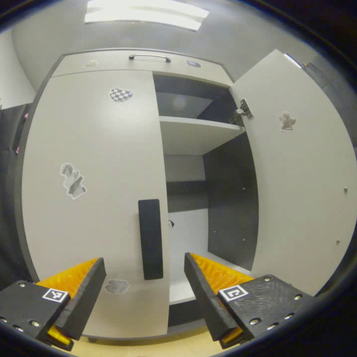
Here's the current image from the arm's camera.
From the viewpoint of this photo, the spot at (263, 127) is 31.9 centimetres away.
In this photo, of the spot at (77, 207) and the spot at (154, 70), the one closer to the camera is the spot at (77, 207).
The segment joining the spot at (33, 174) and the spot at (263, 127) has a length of 47.5 centimetres.
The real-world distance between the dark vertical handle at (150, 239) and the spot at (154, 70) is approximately 40.8 centimetres.
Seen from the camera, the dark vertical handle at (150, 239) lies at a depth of 19.4 centimetres.
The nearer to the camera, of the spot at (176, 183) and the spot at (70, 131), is the spot at (70, 131).
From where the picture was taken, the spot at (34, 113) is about 18.8 centimetres away.
